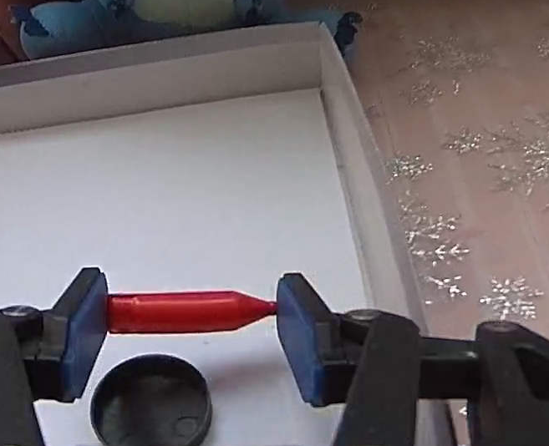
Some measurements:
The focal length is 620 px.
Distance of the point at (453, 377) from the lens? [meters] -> 0.092 meters.
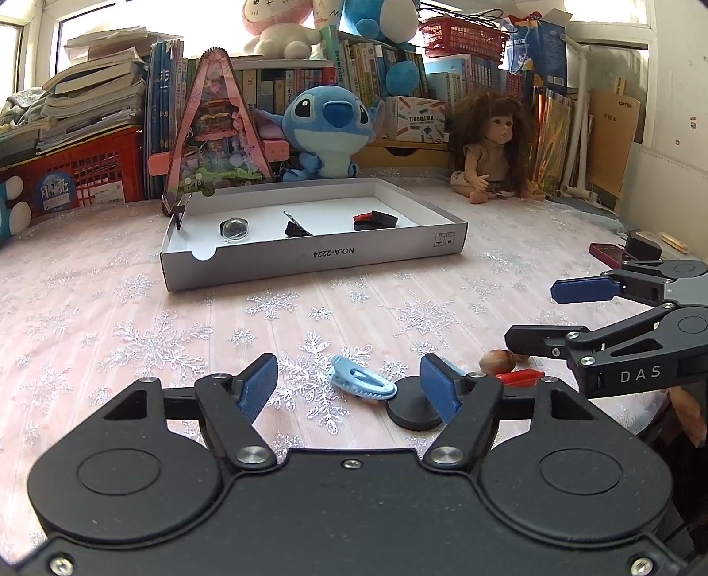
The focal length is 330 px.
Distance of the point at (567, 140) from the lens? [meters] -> 0.709 meters.
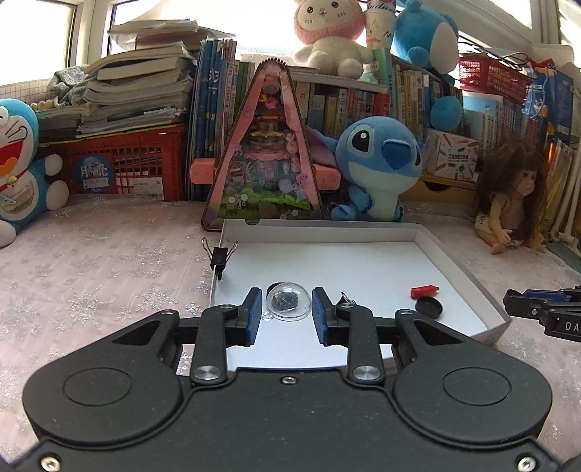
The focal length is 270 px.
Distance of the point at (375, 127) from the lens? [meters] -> 0.365 meters.
